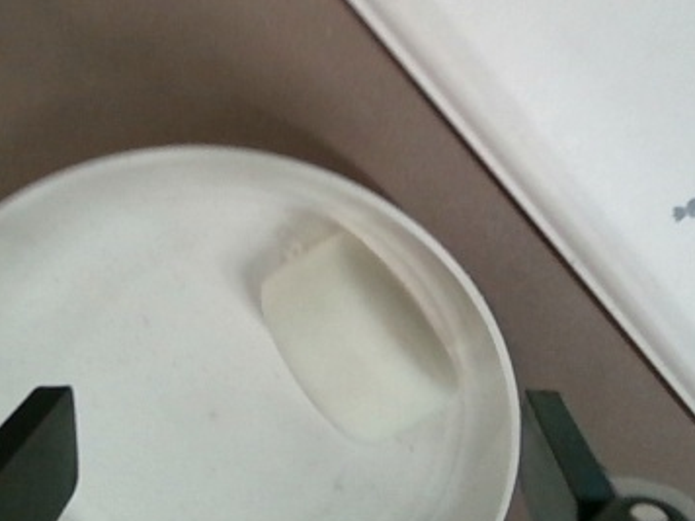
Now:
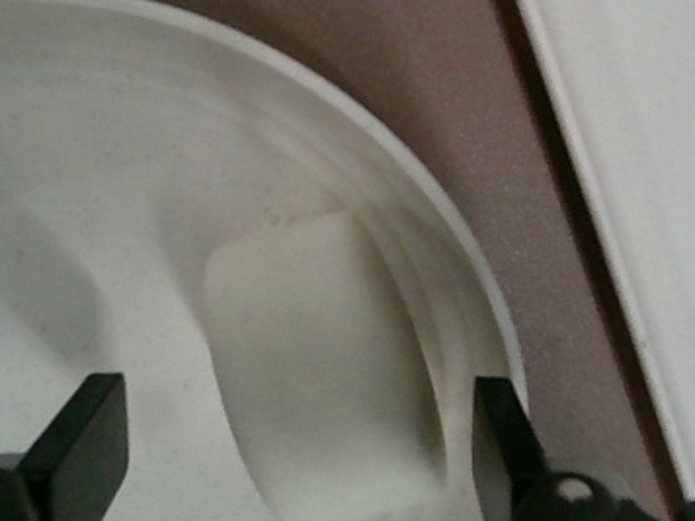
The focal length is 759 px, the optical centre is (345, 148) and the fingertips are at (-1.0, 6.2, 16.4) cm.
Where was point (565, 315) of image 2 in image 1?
[524, 255]
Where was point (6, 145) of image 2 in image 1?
[117, 256]
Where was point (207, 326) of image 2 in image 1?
[272, 332]
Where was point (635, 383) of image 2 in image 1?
[584, 288]
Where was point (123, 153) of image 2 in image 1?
[189, 238]
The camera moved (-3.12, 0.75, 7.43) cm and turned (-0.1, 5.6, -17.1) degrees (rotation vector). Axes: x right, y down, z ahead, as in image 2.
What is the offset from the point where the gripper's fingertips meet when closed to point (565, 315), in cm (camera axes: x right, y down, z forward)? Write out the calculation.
In image 1: (524, 255)
Lens distortion: small
Corrected for the turn = (524, 255) rotated by (0.1, -5.6, 17.1) degrees = (410, 288)
Shift in x = 410 - 565 = -155 px
Pixels from centre = 410 - 345 = 65 px
Depth = (focal length * move right - pixels from centre * move ahead) / shift = (759 * (-3.12) - 65 * 7.43) / (-155) = (-2368.08 - 482.95) / (-155) = -2851.03 / (-155) = 18.4 cm
Right of the camera = (x - centre x) * depth / focal length = (565 - 345) * 18.4 / 759 = 5.3 cm
Down from the camera = (y - centre y) * depth / focal length = (315 - 148) * 18.4 / 759 = 4.0 cm
From the fingertips = (right, down, depth) - fingertips = (5.3, 4.0, 18.4) - (-1.0, 6.2, 16.4) = (6.3, -2.2, 2.0) cm
If I closed now, would that point be between the fingertips? no
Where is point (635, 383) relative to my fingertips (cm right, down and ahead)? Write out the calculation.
In image 1: (584, 288)
Lens distortion: small
Corrected for the turn = (584, 288) rotated by (0.1, -5.6, 17.1) degrees = (456, 335)
Shift in x = 456 - 635 = -179 px
Pixels from centre = 456 - 345 = 111 px
Depth = (focal length * move right - pixels from centre * move ahead) / shift = (759 * (-3.12) - 111 * 7.43) / (-179) = (-2368.08 - 824.73) / (-179) = -3192.81 / (-179) = 17.8 cm
Right of the camera = (x - centre x) * depth / focal length = (635 - 345) * 17.8 / 759 = 6.8 cm
Down from the camera = (y - centre y) * depth / focal length = (383 - 148) * 17.8 / 759 = 5.5 cm
From the fingertips = (right, down, depth) - fingertips = (6.8, 5.5, 17.8) - (-1.0, 6.2, 16.4) = (7.8, -0.7, 1.4) cm
If I closed now, would that point be between the fingertips? no
